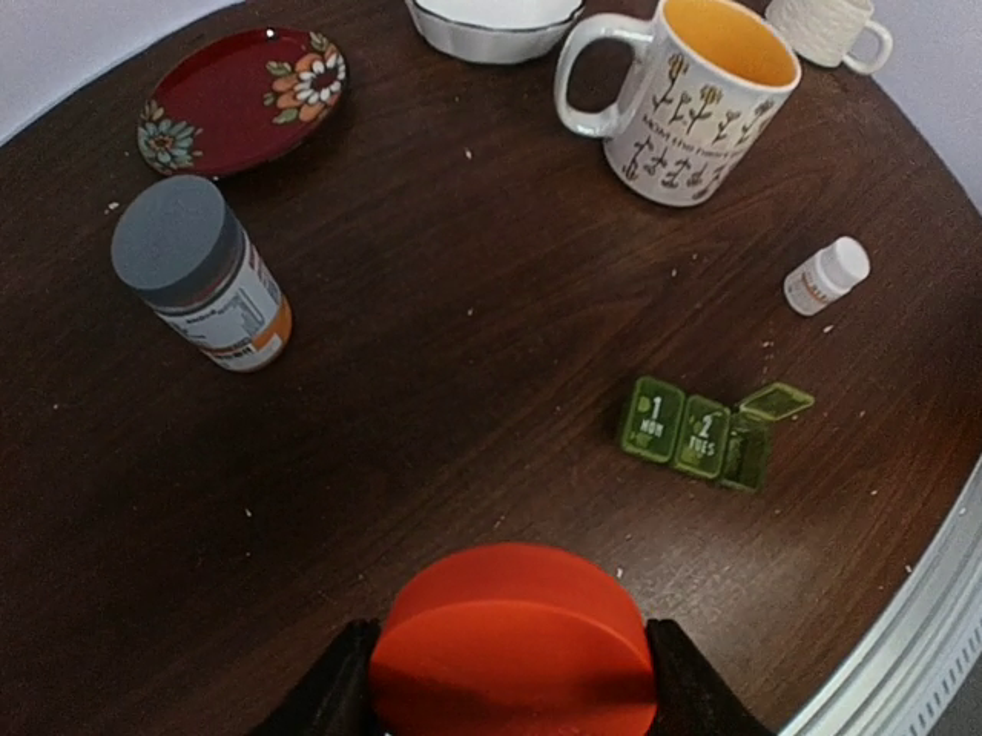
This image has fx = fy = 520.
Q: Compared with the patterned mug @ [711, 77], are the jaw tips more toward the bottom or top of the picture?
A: The jaw tips are nearer the bottom of the picture than the patterned mug @ [711, 77].
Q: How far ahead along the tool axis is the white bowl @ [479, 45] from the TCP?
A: 31.9 cm ahead.
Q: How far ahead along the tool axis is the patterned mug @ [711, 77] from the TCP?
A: 19.0 cm ahead.
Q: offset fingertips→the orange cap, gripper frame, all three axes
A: 0.0 cm to the left, 1.7 cm up and 1.0 cm back to get there.
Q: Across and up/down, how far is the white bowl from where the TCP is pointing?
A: 2.3 cm to the left and 17.6 cm up to line up with the white bowl.
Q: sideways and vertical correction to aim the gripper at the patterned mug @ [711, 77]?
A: 9.8 cm to the right and 13.7 cm up, then it's aligned.
